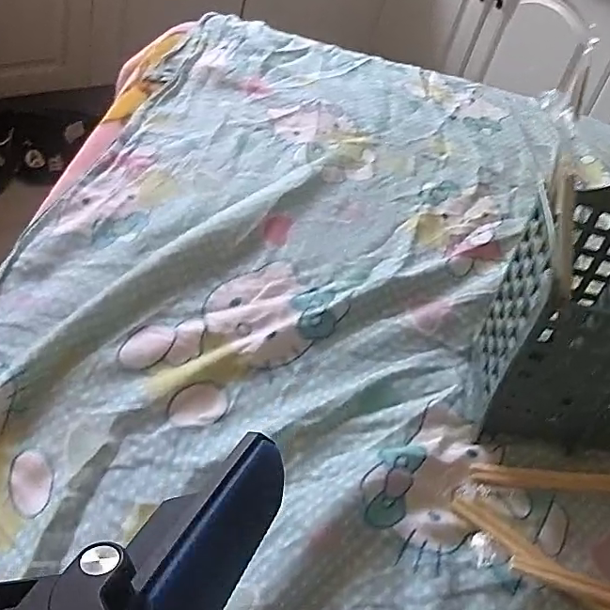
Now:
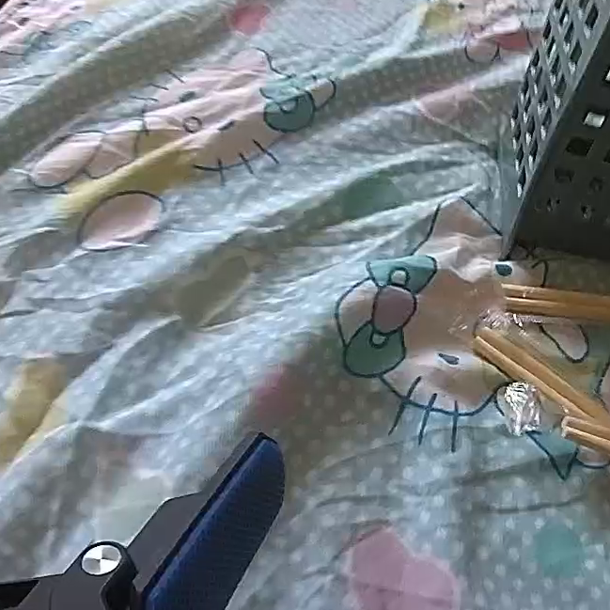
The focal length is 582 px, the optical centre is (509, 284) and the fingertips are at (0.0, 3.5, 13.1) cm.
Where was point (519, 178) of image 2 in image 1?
[485, 385]
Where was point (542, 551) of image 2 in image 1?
out of view
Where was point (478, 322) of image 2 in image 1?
[454, 491]
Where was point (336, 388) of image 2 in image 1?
[361, 534]
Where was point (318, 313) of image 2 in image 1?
[349, 487]
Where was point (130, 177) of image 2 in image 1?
[201, 370]
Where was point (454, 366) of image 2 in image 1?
[438, 521]
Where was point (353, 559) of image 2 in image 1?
out of view
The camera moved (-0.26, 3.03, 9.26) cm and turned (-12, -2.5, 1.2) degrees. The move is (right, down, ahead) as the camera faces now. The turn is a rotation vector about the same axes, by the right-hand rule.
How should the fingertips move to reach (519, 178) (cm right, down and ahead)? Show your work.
In image 1: (485, 385)
Lens distortion: small
With the camera's turn undone = (485, 385) rotated by (12, 2.5, -1.2) degrees = (511, 262)
Disparity in y = 262 - 178 = 84 px
Pixels from centre = 262 - 284 = -22 px
Depth = (focal length × move down - pixels from centre × move ahead) / disparity = (582 × 3.03 - (-22) × 9.26) / 84 = (1763.46 - (-203.72)) / 84 = 1967.18 / 84 = 23.4 cm
Right of the camera = (x - centre x) × depth / focal length = (519 - 509) × 23.4 / 582 = 0.4 cm
Down from the camera = (y - centre y) × depth / focal length = (178 - 284) × 23.4 / 582 = -4.3 cm
Offset = (right, down, depth) - fingertips = (0.4, -4.3, 23.4) - (0.0, 3.5, 13.1) = (0.4, -7.8, 10.3) cm
Between the fingers? no
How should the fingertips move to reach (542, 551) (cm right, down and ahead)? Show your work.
In image 1: out of view, so can't triangulate
Depth by eye ≈ 15.8 cm
Right of the camera ≈ 1.0 cm
Down from the camera ≈ 7.8 cm
Offset = (right, down, depth) - fingertips = (1.0, 7.8, 15.8) - (0.0, 3.5, 13.1) = (1.0, 4.3, 2.7) cm
Between the fingers? no
